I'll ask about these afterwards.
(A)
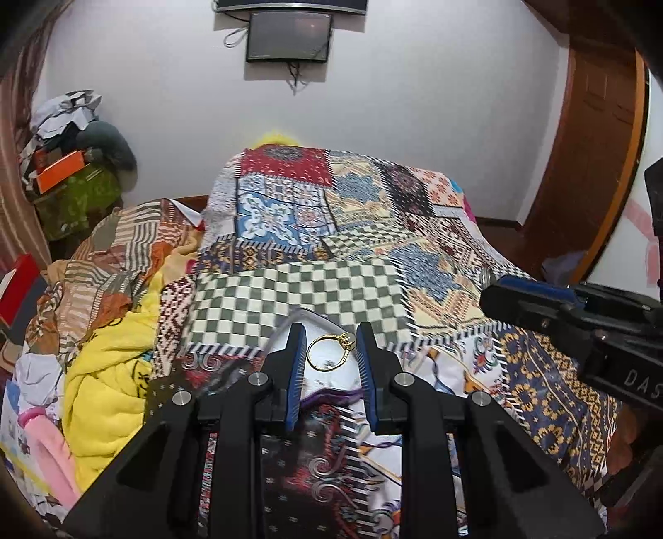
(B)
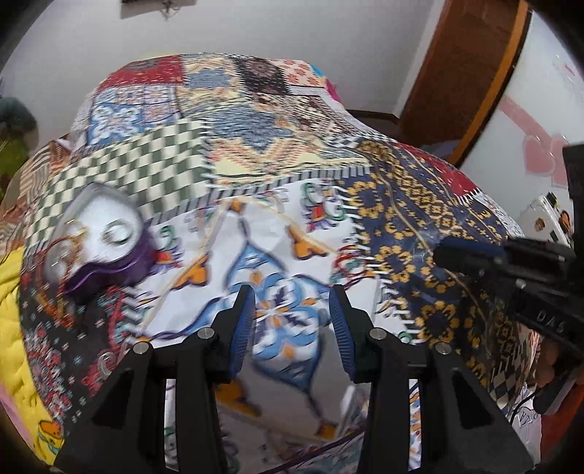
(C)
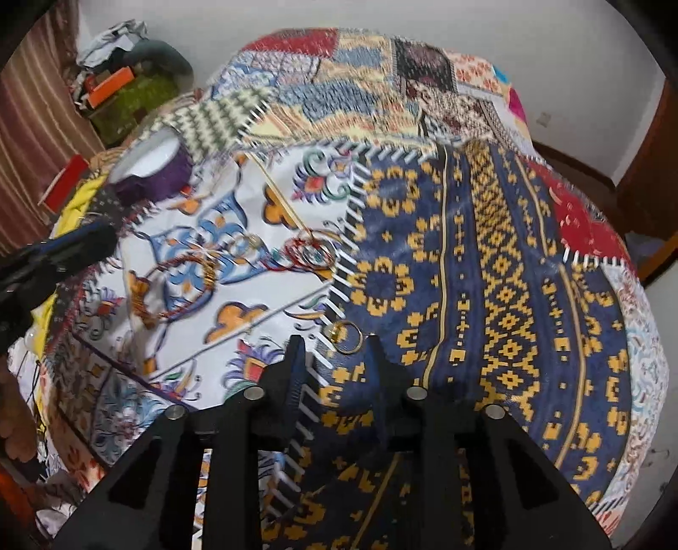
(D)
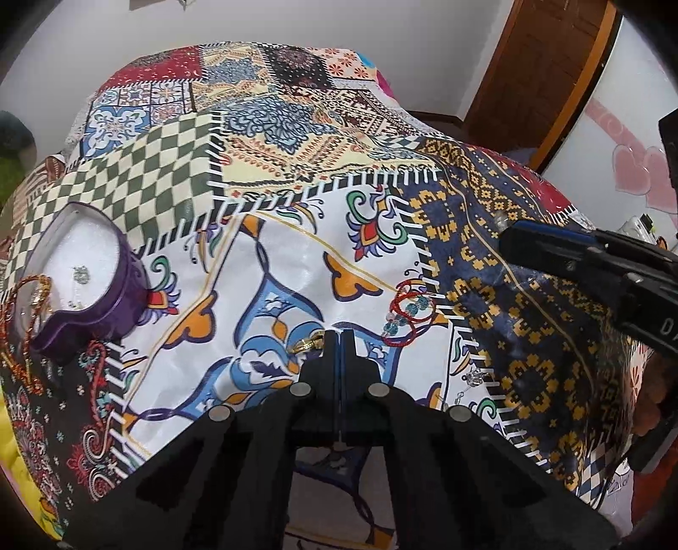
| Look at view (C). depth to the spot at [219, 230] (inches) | 7.3 |
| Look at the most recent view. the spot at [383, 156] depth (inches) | 7.6 |
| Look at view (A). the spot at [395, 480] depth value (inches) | 5.8 |
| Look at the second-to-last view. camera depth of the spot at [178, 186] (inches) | 8.4 |
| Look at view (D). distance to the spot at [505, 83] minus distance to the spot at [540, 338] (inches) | 42.2 |
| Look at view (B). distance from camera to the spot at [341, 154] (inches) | 9.4 |
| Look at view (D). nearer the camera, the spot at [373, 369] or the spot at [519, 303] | spot at [373, 369] |
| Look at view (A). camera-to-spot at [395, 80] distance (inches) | 42.5 |
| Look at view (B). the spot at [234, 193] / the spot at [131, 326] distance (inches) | 5.1 |
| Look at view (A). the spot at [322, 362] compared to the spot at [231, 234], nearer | spot at [322, 362] |
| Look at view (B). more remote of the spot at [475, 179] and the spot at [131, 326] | spot at [475, 179] |
